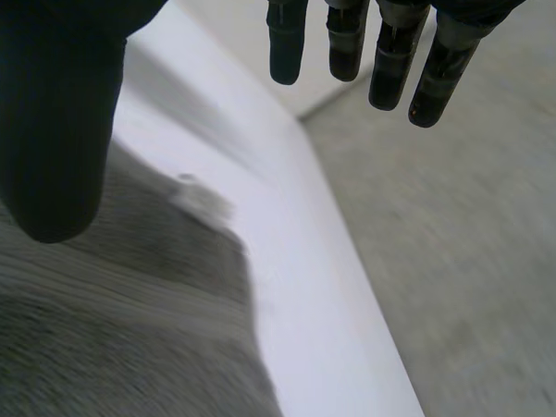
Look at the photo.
Question: Could you estimate how far the spot at (365, 227) is from the camera?
Options: 29.0 inches | 16.2 inches
Answer: 29.0 inches

Question: Roughly how far is the spot at (439, 339) from the spot at (425, 320) in the actual scene?
Options: 1.5 inches | 0.9 inches | 0.5 inches
Answer: 1.5 inches

Question: What's the distance between the spot at (521, 182) and the spot at (553, 216)?
Options: 2.9 inches | 6.7 inches | 4.4 inches | 10.2 inches
Answer: 2.9 inches

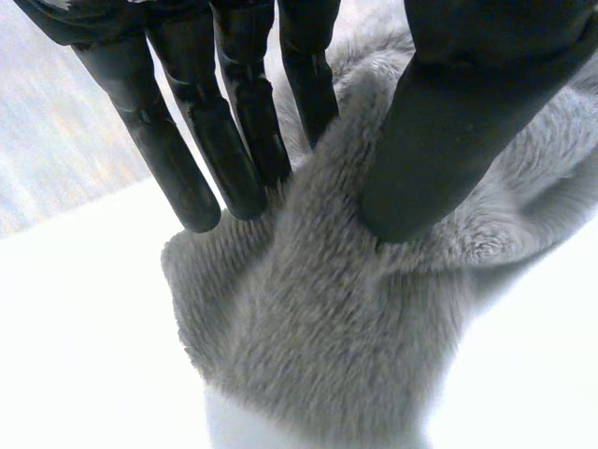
Question: Could you estimate how far the spot at (89, 187) is from the camera?
Options: 14.2 inches | 25.6 inches
Answer: 25.6 inches

Question: Roughly how far is the spot at (61, 136) from the spot at (49, 166) in the actual scene?
Options: 2.2 inches | 1.3 inches
Answer: 2.2 inches

Question: What's the distance between the spot at (88, 110) and the spot at (89, 187)?
Options: 19.6 inches | 2.7 inches | 5.2 inches | 10.1 inches
Answer: 5.2 inches

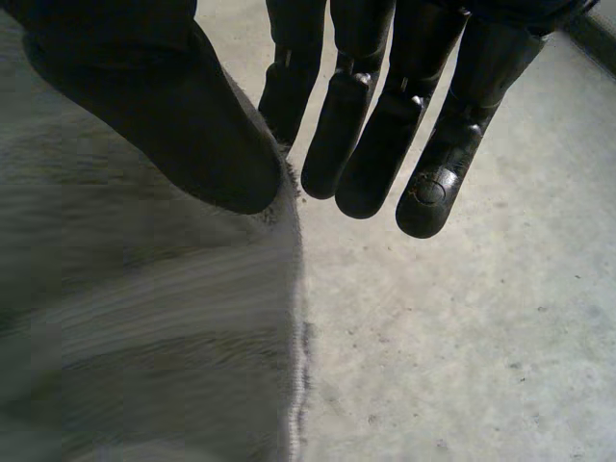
Question: Could you estimate how far the spot at (519, 368) is from the camera?
Options: 23.6 inches | 12.6 inches
Answer: 23.6 inches

Question: Roughly how far is the spot at (500, 364) from the spot at (418, 333) in the actual scene?
Options: 10.0 inches | 5.6 inches
Answer: 5.6 inches

Question: What's the distance between the spot at (441, 341) and the spot at (461, 227)?
Options: 13.1 inches | 9.1 inches
Answer: 9.1 inches

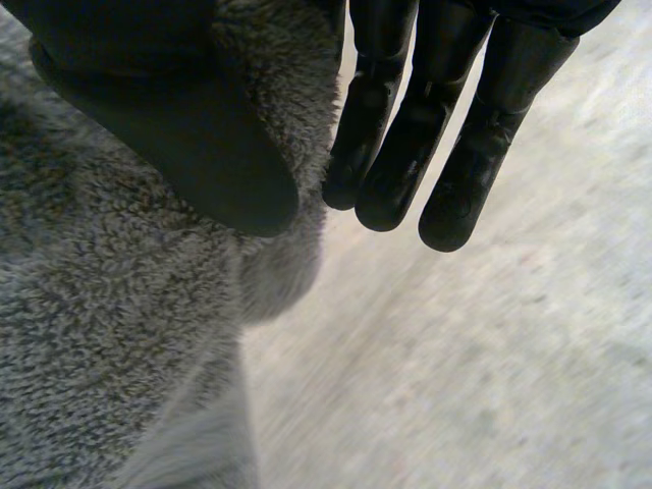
Question: Could you estimate how far the spot at (537, 227) is from the camera?
Options: 23.2 inches | 42.6 inches
Answer: 23.2 inches

Question: Roughly how far is the spot at (517, 213) from the spot at (356, 334) in the actual scene?
Options: 12.0 inches | 7.6 inches
Answer: 12.0 inches

Question: What's the distance between the spot at (295, 345) and the spot at (457, 436)?
Options: 9.8 inches | 5.3 inches
Answer: 9.8 inches

